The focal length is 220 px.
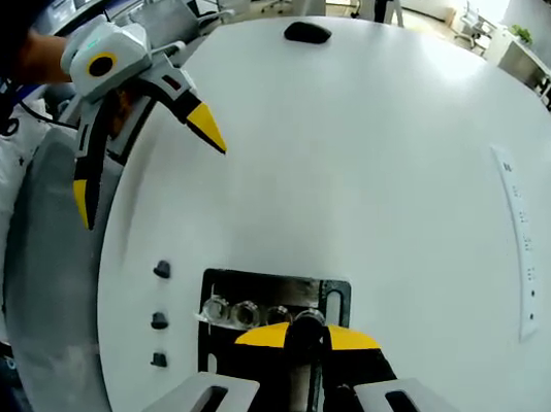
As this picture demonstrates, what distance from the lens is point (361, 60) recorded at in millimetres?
302

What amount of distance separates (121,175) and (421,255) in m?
0.40

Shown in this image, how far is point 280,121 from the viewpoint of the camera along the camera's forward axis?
10.11 inches

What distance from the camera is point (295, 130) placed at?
9.77 inches

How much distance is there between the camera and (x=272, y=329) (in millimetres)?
92

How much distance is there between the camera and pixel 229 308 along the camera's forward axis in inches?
5.46

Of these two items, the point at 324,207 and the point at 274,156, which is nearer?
the point at 324,207

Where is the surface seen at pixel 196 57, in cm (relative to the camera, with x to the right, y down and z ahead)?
(-18.2, -32.5, 37.5)

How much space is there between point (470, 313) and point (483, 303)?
2.5cm

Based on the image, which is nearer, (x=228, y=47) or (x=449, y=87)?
(x=449, y=87)

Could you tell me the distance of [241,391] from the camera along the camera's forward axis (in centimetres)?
4.4

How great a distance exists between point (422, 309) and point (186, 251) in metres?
0.24

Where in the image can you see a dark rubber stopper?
(305, 328)

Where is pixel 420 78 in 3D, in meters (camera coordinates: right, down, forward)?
(0.243, -0.234, 0.275)

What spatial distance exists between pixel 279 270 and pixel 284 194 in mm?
75

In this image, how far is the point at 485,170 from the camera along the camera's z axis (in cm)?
19.6

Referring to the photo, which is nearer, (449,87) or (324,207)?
(324,207)

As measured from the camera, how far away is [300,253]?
0.19m
